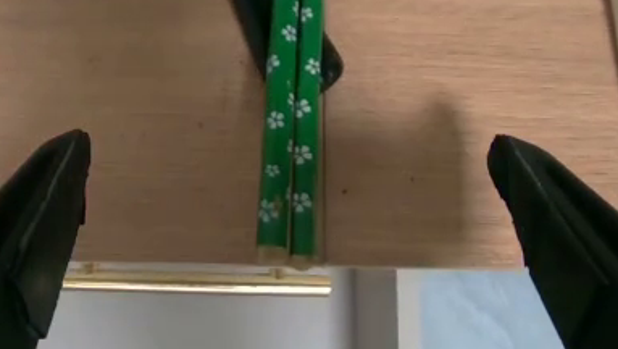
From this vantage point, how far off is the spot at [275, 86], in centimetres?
14.4 centimetres or so.

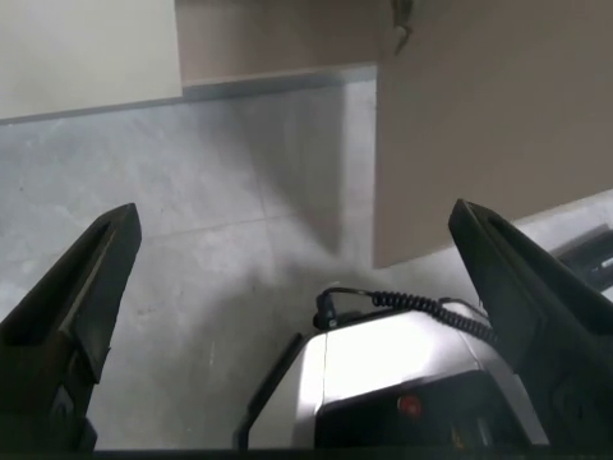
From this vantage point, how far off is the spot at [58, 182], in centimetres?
70.2 centimetres or so.

